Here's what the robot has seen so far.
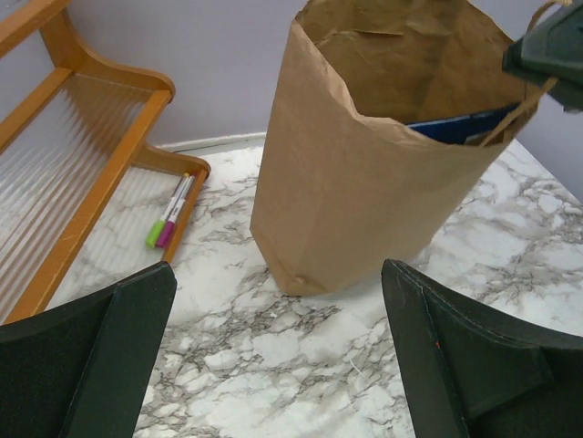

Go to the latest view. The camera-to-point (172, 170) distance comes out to 22.1 inches.
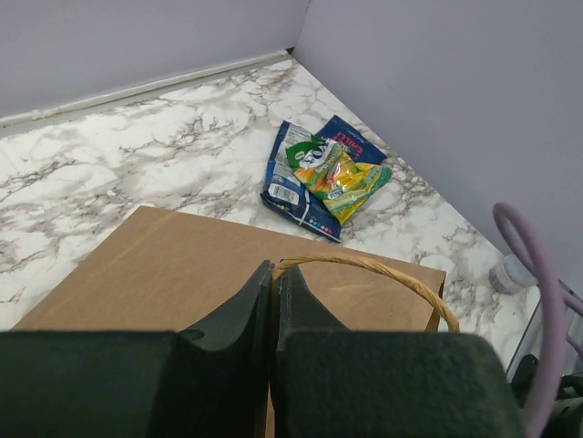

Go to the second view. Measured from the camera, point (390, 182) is 26.9 inches away.
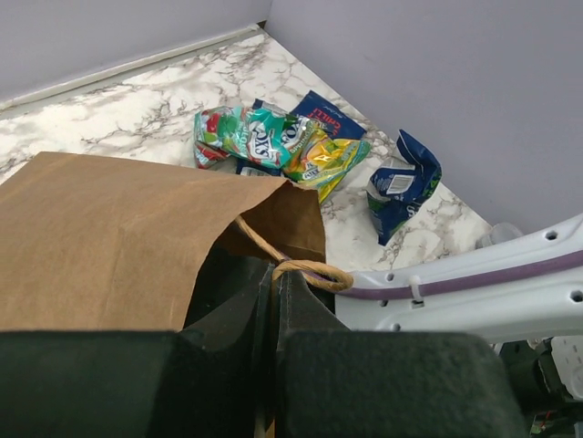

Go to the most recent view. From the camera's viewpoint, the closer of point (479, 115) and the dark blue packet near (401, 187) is the dark blue packet near (401, 187).
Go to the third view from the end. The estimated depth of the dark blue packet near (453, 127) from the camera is 10.9 inches.
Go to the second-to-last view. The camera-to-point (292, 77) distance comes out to 30.2 inches.
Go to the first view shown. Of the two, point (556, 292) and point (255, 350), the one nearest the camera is point (255, 350).
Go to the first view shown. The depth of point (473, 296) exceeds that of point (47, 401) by 17.7 inches.
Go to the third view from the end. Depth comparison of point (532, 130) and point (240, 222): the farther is point (532, 130).
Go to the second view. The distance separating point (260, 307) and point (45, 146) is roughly 20.8 inches.
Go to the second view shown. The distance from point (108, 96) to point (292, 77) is 14.7 inches.
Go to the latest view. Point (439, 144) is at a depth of 27.1 inches.
